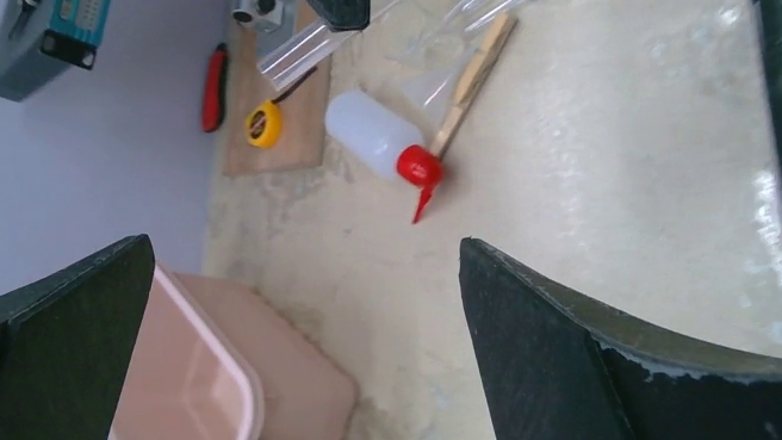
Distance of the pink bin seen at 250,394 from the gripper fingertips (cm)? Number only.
30.4
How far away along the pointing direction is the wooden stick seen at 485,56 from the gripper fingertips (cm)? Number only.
29.5
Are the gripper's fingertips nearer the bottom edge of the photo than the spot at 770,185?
yes
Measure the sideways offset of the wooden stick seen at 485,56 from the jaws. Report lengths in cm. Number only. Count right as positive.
+14.5
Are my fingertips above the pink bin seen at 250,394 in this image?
yes
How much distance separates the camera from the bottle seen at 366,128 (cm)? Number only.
50.0
